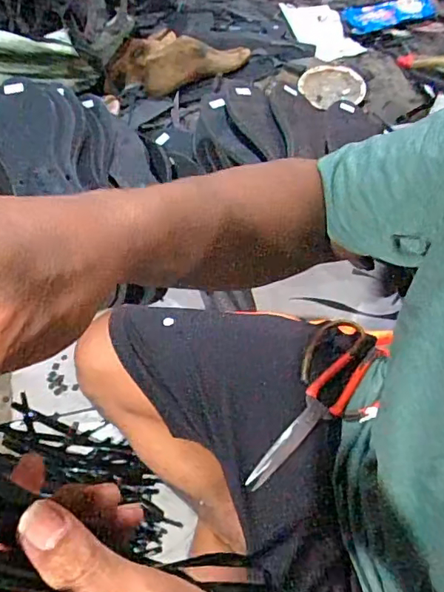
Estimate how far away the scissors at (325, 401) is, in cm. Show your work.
Edge pixels: (328, 321), (255, 491)
Actual size across the view: about 20.1 cm
Apparent size = sqrt((328 - 255)^2 + (491 - 321)^2) = 185 px
Focal length: about 510 px
Distance from the camera = focal length * actual size / apparent size = 510 * 20.1 / 185 = 55.4 cm
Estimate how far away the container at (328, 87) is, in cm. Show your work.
Edge pixels: (297, 91), (364, 81)
Actual size across the view: about 14.2 cm
Apparent size = sqrt((364 - 297)^2 + (91 - 81)^2) = 68 px
Distance from the camera = focal length * actual size / apparent size = 510 * 14.2 / 68 = 106.5 cm
